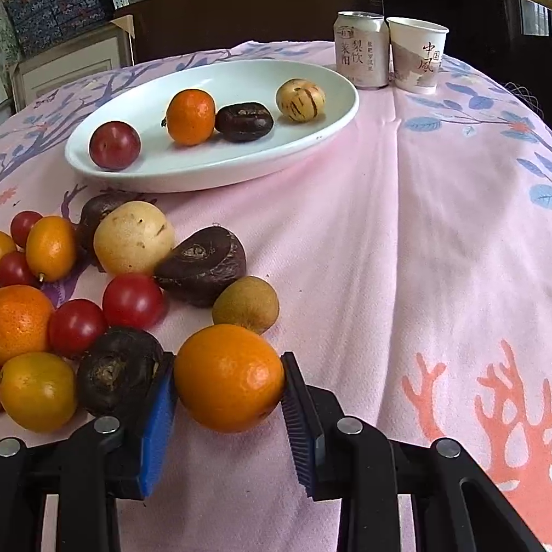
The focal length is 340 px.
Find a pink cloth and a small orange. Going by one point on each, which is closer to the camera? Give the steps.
Pink cloth: at (460, 282), depth ≈ 13.9 cm
Small orange: at (228, 376), depth ≈ 9.8 cm
Depths: 9.8 < 13.9
Answer: small orange
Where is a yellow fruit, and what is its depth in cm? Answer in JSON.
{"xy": [37, 383], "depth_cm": 11.5}
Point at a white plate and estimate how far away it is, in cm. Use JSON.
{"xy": [247, 82], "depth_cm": 33.2}
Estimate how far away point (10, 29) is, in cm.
100.1
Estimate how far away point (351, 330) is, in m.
0.139
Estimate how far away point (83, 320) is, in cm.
14.3
